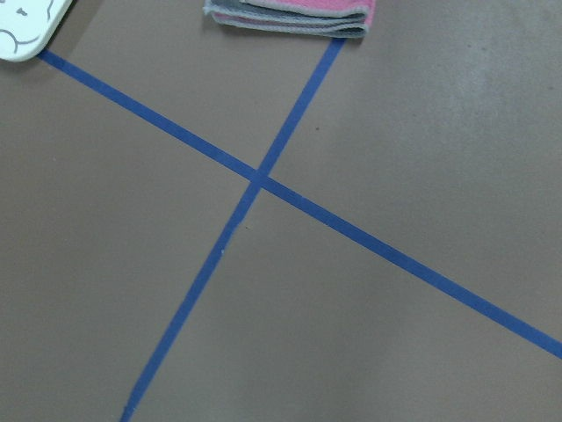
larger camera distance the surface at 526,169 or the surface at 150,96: surface at 150,96
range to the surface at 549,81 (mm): 296
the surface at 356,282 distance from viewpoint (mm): 305
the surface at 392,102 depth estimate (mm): 311
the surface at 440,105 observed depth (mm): 305
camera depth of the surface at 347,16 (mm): 309
